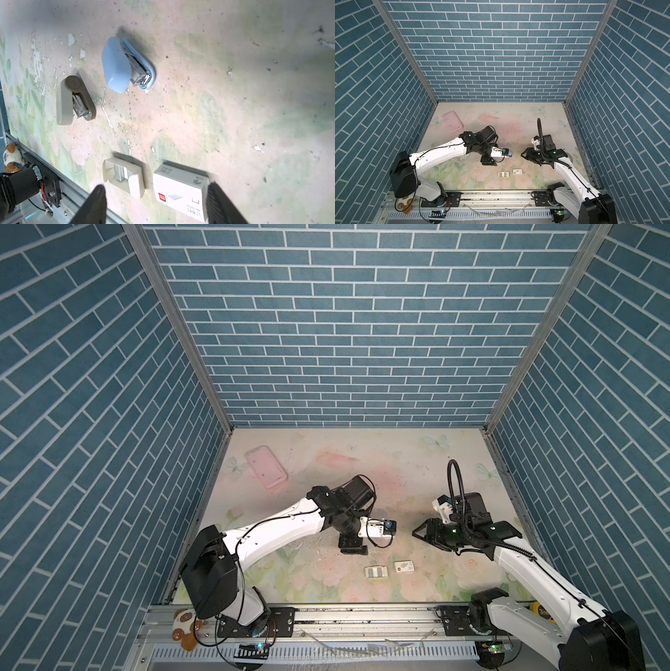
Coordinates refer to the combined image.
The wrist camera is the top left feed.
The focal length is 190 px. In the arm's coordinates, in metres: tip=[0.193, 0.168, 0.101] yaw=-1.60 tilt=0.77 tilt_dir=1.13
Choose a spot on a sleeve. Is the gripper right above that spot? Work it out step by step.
Sleeve: at (180, 197)
Where the gripper would land: (223, 132)
Gap right in the picture ~ -0.031 m
Gap up in the picture ~ -0.065 m
Picture right, in the arm's axes = (cos(yaw), sin(yaw)) = (cos(-1.60), sin(-1.60)) = (-0.029, -1.000)
Picture up, in the arm's axes = (-sin(yaw), cos(yaw)) = (1.000, -0.029)
Move = gap right * picture right + gap up * picture up = -0.031 * (-0.029, -1.000) + (-0.065) * (1.000, -0.029) = (-0.064, 0.033) m
Goal = tip + move = (0.193, 0.168) + (-0.064, 0.033) = (0.129, 0.201) m
Distance to move = sqrt((-0.064)**2 + 0.033**2) = 0.072 m
Lined up (within 0.02 m)? 0.072 >= 0.02, so no
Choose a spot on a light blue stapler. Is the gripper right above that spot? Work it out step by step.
Light blue stapler: at (127, 64)
Where the gripper would land: (223, 132)
Gap right in the picture ~ -0.080 m
Gap up in the picture ~ 0.051 m
Picture right, in the arm's axes = (cos(yaw), sin(yaw)) = (cos(-1.60), sin(-1.60)) = (-0.029, -1.000)
Picture up, in the arm's axes = (-sin(yaw), cos(yaw)) = (1.000, -0.029)
Move = gap right * picture right + gap up * picture up = -0.080 * (-0.029, -1.000) + 0.051 * (1.000, -0.029) = (0.053, 0.079) m
Goal = tip + move = (0.193, 0.168) + (0.053, 0.079) = (0.246, 0.247) m
Distance to move = sqrt(0.053**2 + 0.079**2) = 0.095 m
Lined up (within 0.02 m)? 0.095 >= 0.02, so no
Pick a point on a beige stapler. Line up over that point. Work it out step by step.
Beige stapler: at (74, 100)
Where the gripper would land: (223, 132)
Gap right in the picture ~ -0.205 m
Gap up in the picture ~ -0.006 m, ignoring height (the point only appears above the landing spot because of the viewpoint)
Picture right, in the arm's axes = (cos(yaw), sin(yaw)) = (cos(-1.60), sin(-1.60)) = (-0.029, -1.000)
Picture up, in the arm's axes = (-sin(yaw), cos(yaw)) = (1.000, -0.029)
Move = gap right * picture right + gap up * picture up = -0.205 * (-0.029, -1.000) + (-0.006) * (1.000, -0.029) = (0.000, 0.205) m
Goal = tip + move = (0.193, 0.168) + (0.000, 0.205) = (0.193, 0.373) m
Distance to move = sqrt(0.000**2 + 0.205**2) = 0.205 m
Already lined up (within 0.02 m)? 0.205 >= 0.02, so no
